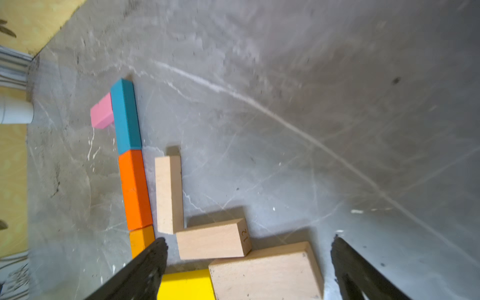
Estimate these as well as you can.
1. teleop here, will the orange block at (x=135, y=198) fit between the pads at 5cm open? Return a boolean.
true
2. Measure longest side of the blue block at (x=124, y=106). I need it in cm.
9.2cm
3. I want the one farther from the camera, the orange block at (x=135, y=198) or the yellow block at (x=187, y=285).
the orange block
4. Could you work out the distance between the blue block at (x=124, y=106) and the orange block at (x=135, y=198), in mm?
112mm
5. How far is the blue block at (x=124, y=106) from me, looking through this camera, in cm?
22.1cm
